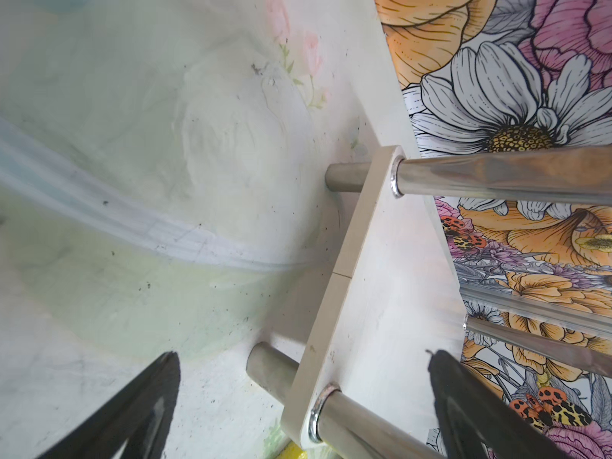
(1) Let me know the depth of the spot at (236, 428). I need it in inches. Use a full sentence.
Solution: From where the picture was taken, the spot at (236, 428) is about 7.6 inches away.
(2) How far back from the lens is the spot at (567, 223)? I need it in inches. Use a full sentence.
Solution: Measured from the camera, the spot at (567, 223) is 17.7 inches away.
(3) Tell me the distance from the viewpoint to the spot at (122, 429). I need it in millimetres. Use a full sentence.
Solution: In this image, the depth of the spot at (122, 429) is roughly 66 millimetres.
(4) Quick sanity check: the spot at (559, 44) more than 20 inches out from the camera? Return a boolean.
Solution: false
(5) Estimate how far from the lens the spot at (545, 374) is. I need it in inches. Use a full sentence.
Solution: In this image, the depth of the spot at (545, 374) is roughly 26.5 inches.
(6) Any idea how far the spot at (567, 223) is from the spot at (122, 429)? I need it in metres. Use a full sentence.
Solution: The 3D distance between the spot at (567, 223) and the spot at (122, 429) comes to 0.638 metres.
